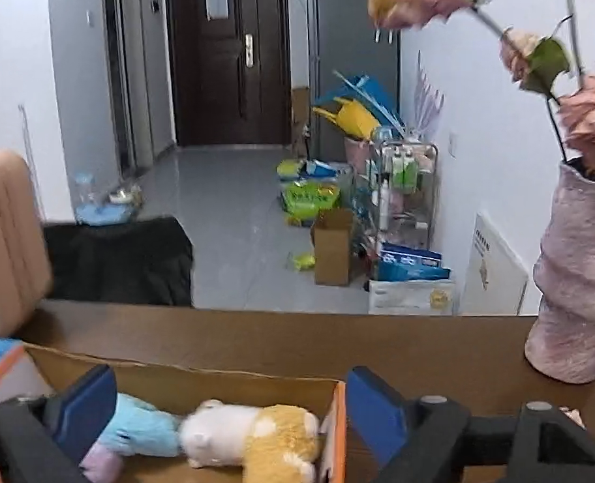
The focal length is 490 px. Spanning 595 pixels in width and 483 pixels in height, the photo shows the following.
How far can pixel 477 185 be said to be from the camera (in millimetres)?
1472

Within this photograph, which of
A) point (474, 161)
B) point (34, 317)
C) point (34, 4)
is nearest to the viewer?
point (34, 317)

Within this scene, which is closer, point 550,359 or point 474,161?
point 550,359

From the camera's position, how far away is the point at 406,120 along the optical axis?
2594 mm

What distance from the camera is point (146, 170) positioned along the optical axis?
4.010 metres

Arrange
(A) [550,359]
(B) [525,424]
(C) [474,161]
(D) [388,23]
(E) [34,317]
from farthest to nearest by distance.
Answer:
(C) [474,161]
(E) [34,317]
(A) [550,359]
(D) [388,23]
(B) [525,424]

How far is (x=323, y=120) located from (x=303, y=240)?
78.4cm

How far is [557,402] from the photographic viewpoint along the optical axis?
460 millimetres

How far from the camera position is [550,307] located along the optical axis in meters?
0.493

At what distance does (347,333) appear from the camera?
0.590m

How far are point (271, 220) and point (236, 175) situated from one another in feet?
3.361

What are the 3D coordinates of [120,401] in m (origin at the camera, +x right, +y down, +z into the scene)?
(-0.153, 0.141, 0.390)

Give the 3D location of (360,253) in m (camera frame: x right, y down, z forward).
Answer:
(0.297, 0.054, 2.279)

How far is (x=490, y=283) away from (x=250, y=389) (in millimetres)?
1051

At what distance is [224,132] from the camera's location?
15.258 feet

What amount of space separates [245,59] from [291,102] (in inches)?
24.19

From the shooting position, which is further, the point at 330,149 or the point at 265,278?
the point at 330,149

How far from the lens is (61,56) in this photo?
244.8cm

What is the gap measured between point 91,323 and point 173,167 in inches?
145.26

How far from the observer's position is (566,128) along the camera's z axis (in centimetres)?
29.9

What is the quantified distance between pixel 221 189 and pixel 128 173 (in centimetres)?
80.2

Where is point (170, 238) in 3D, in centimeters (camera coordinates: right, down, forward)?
(-31.8, -0.9, 119.5)

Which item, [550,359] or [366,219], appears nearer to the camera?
[550,359]
